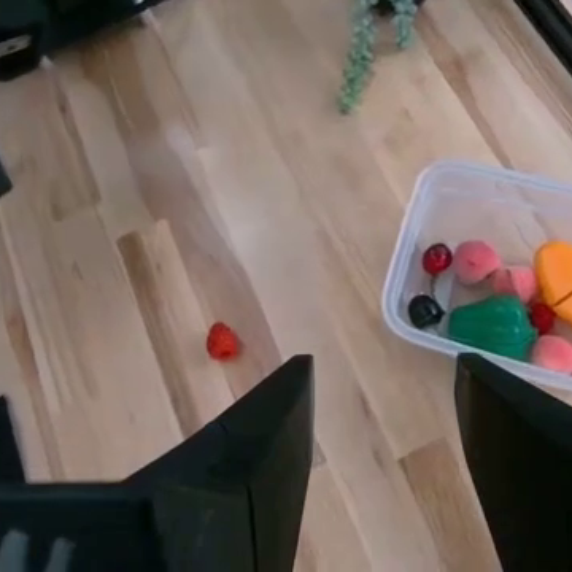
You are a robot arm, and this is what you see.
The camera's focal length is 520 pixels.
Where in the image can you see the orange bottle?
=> not in frame
